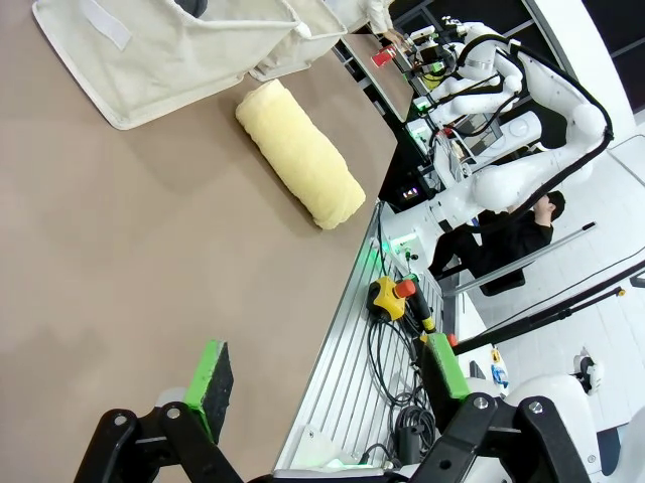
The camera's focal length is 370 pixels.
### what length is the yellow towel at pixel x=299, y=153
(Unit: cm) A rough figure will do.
21 centimeters

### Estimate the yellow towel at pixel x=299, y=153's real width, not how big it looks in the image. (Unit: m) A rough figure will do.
0.08 meters

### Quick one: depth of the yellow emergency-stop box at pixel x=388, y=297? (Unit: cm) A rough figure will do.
80 centimeters

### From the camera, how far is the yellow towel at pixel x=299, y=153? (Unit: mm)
456 millimeters

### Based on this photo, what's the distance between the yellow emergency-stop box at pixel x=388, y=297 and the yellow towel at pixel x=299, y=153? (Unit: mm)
453 millimeters

